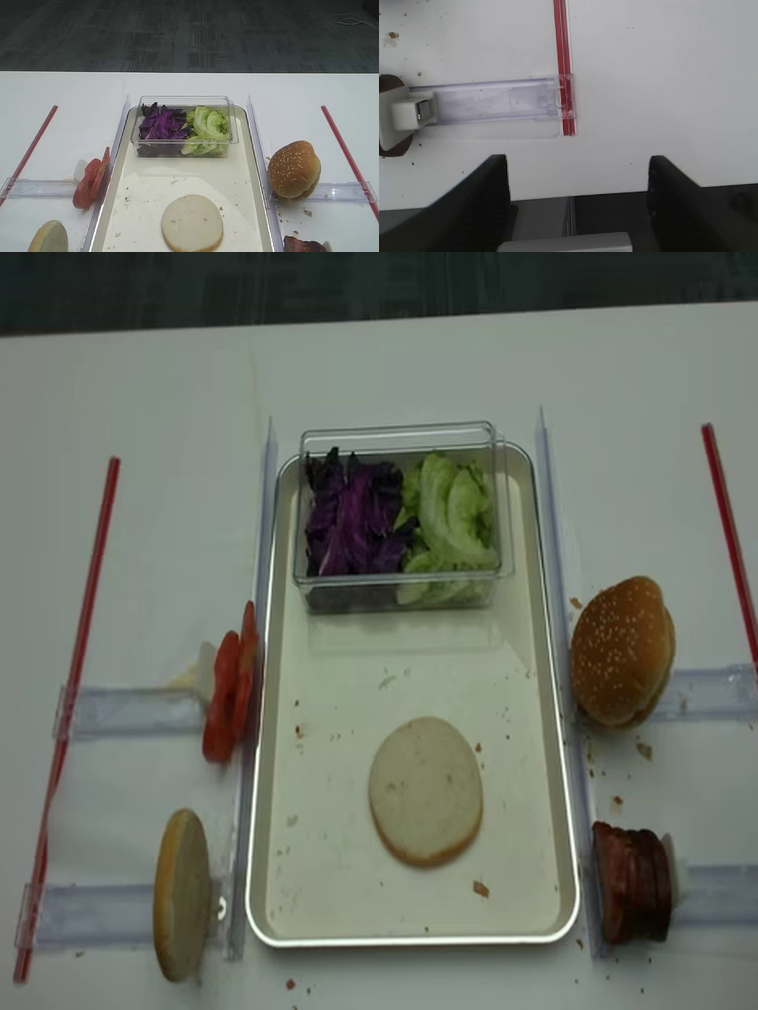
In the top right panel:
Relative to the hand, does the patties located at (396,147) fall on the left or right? left
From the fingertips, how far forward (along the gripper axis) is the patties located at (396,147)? 10.3 centimeters
